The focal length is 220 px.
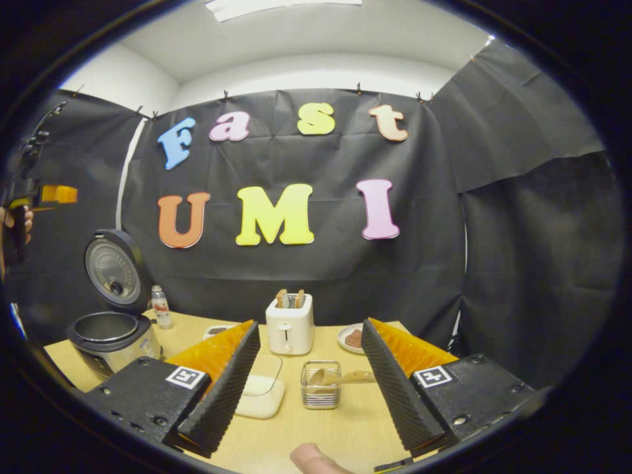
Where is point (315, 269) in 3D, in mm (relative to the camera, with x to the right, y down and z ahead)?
(-4, 157, 891)

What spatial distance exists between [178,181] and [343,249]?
2.937 feet

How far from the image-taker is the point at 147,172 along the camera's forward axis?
0.809 m

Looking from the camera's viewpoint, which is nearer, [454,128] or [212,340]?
[212,340]

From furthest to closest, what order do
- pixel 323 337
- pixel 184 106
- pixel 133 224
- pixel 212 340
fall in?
pixel 184 106, pixel 133 224, pixel 323 337, pixel 212 340

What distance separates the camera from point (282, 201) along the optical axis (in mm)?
946

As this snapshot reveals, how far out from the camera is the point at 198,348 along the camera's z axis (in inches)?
3.63

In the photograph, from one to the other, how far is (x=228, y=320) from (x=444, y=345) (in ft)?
3.700

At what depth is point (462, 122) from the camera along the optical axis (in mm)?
740

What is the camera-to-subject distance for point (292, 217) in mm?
933

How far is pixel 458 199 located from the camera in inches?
34.96

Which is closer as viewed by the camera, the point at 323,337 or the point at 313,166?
the point at 323,337

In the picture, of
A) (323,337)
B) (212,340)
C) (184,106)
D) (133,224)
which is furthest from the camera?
(184,106)

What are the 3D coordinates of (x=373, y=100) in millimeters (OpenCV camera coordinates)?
(369, -966, 1021)

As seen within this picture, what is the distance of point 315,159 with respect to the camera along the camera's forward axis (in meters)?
0.972

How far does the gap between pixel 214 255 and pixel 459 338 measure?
133.4 cm

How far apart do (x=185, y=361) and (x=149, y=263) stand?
1.050m

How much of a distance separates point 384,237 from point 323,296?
39.2 cm

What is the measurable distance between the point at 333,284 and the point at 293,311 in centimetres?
36.4

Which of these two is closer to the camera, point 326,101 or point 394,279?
point 394,279

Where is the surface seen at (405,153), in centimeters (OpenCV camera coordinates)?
(45.7, -48.1, 93.5)

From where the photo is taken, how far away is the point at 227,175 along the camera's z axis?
0.947 metres

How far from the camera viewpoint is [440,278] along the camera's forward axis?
2.811 feet
